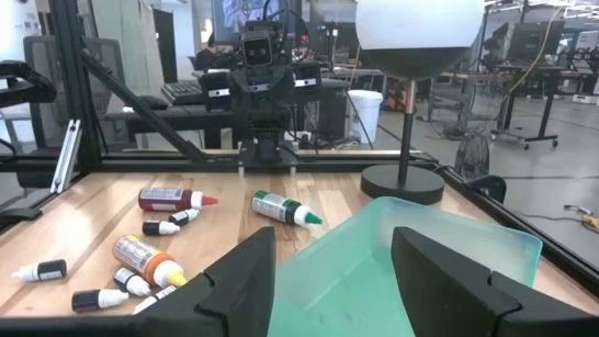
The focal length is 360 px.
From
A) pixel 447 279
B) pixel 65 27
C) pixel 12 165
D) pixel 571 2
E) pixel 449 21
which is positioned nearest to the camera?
pixel 447 279

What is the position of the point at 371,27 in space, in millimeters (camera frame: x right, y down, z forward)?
(116, -226, 579)

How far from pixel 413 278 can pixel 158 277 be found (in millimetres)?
338

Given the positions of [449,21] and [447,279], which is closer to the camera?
[447,279]

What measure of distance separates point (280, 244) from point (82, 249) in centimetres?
25.2

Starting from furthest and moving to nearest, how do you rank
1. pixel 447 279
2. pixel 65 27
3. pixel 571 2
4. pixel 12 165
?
pixel 571 2 → pixel 12 165 → pixel 65 27 → pixel 447 279

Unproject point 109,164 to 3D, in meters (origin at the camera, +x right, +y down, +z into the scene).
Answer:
(-0.392, -0.009, 0.733)

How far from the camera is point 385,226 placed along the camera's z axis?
461 millimetres

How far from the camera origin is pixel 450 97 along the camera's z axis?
487.1cm

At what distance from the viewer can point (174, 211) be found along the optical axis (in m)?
0.555

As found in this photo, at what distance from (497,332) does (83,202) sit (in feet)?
2.151

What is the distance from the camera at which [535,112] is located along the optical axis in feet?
15.070

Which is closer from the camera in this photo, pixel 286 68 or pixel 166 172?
pixel 286 68

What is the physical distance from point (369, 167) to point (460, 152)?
2035mm

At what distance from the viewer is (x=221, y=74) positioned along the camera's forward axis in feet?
1.871

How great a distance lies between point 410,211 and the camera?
1.476 ft

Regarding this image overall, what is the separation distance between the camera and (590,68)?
416.9 centimetres

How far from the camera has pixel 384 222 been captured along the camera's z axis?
0.459 m

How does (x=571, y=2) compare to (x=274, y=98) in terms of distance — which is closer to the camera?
(x=274, y=98)

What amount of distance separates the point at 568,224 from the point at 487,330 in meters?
3.089

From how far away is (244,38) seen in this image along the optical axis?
560 mm

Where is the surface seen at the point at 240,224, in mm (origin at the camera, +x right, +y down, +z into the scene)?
(-87, 83, 527)

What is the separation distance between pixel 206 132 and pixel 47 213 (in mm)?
636
